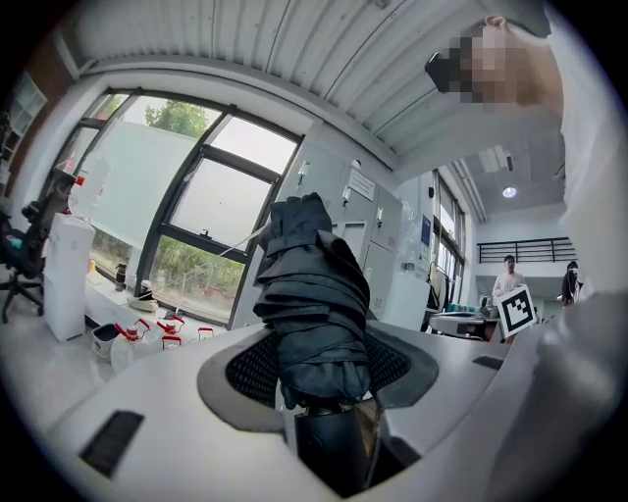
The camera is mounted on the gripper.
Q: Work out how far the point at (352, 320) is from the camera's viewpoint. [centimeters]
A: 9.7cm
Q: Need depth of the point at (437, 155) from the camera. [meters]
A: 1.222m
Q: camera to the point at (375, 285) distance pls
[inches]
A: 36.4in
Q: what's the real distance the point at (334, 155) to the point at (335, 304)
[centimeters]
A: 98.3cm
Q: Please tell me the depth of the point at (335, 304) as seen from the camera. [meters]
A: 0.095m
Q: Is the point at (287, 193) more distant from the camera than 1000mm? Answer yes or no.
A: No
